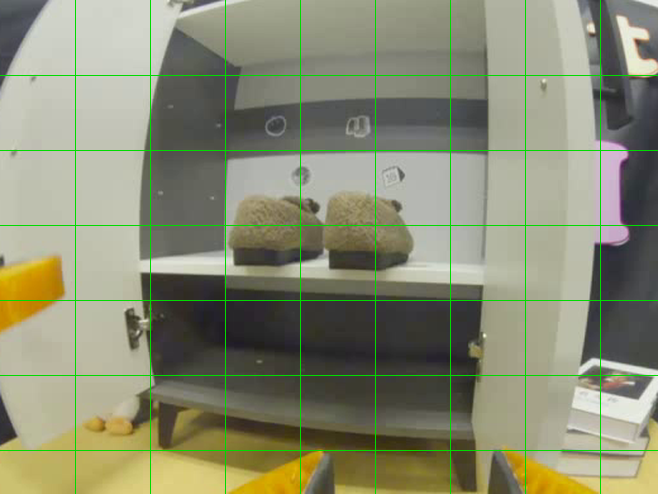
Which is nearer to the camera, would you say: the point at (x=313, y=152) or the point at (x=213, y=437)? point at (x=213, y=437)
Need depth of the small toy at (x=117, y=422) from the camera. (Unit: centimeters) 54.1
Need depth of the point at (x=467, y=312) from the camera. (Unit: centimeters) 64.0
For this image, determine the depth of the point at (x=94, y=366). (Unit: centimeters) 41.9
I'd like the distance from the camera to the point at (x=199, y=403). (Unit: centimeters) 46.3
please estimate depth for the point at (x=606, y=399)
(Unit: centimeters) 42.5
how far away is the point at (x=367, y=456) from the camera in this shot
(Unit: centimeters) 49.8
